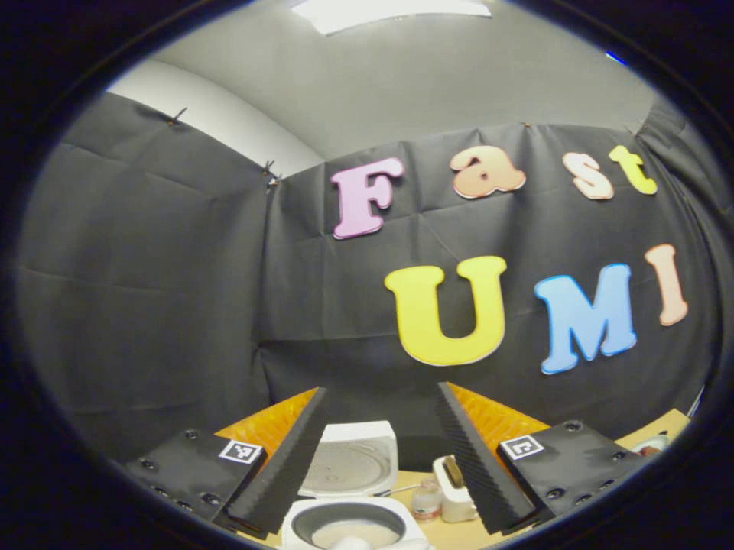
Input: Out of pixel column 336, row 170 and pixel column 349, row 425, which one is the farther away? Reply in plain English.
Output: That would be pixel column 336, row 170.
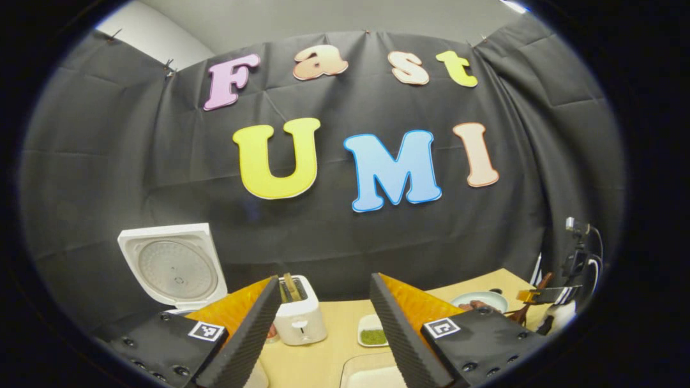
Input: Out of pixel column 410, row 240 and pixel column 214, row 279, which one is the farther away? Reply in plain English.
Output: That would be pixel column 410, row 240.
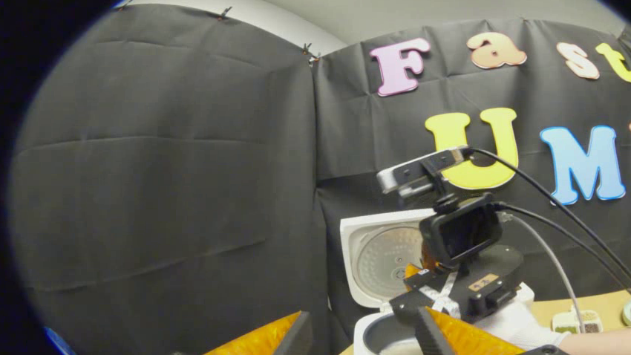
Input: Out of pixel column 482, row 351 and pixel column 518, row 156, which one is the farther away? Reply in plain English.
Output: That would be pixel column 518, row 156.
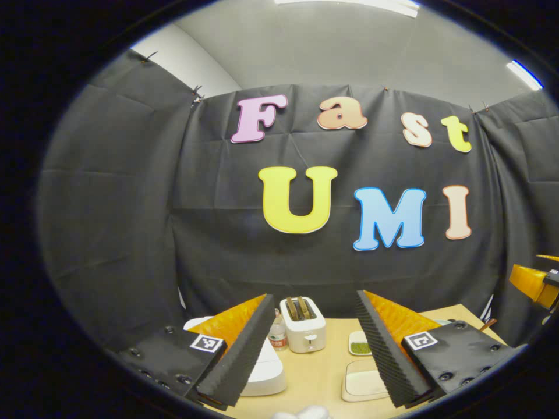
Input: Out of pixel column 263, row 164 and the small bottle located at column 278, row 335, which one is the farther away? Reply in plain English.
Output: That would be pixel column 263, row 164.
